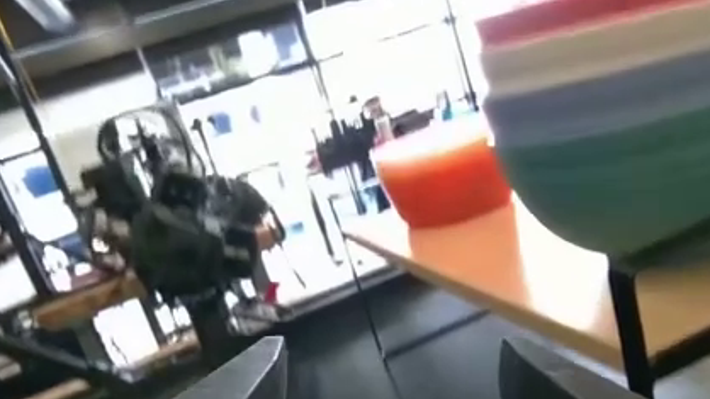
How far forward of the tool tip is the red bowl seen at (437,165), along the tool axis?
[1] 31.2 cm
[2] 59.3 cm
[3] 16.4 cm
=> 1
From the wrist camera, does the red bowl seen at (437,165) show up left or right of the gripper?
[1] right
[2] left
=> 1
